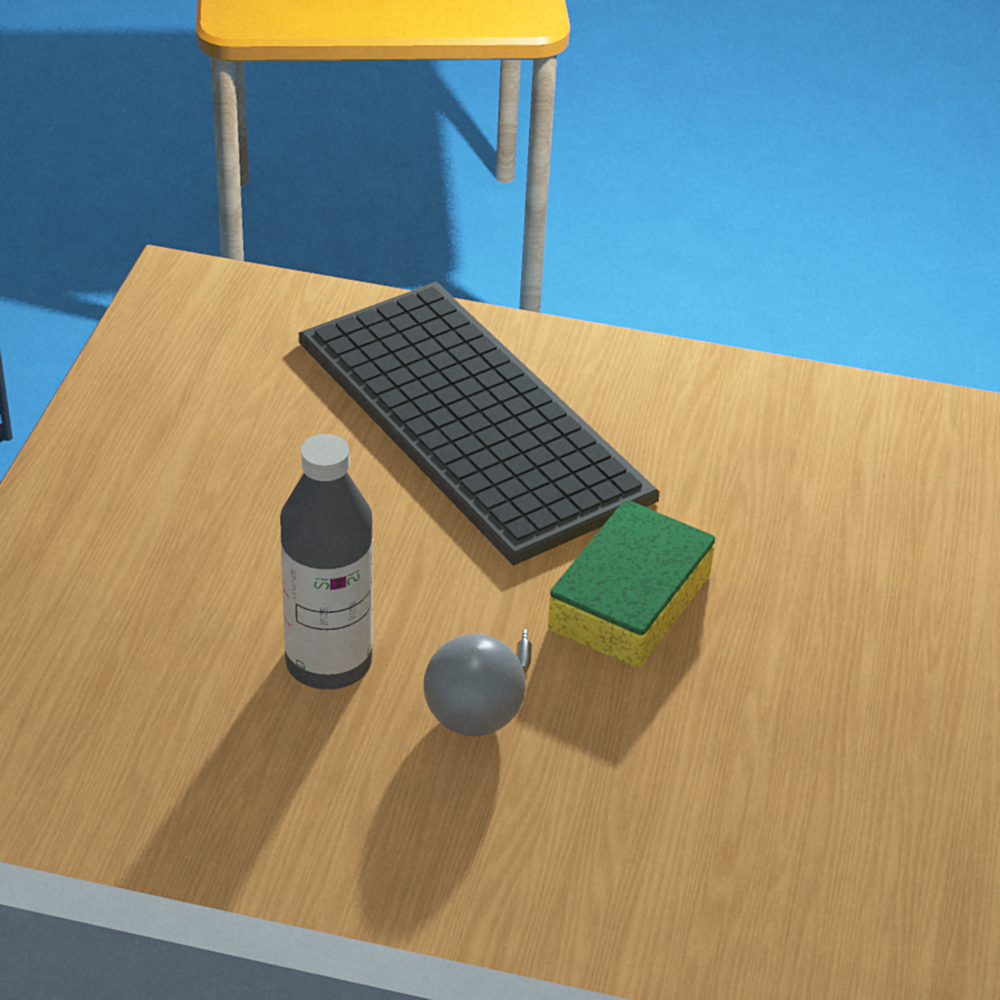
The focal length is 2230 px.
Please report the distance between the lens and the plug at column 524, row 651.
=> 1.51 m
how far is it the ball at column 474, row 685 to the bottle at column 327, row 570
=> 0.12 m
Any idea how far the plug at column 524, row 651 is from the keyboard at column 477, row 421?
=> 0.24 m
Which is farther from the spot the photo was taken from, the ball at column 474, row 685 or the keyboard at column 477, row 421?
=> the keyboard
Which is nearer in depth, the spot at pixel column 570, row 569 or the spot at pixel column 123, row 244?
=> the spot at pixel column 570, row 569
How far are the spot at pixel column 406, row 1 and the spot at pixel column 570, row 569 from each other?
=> 1.31 m
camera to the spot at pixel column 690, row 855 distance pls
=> 1.40 m
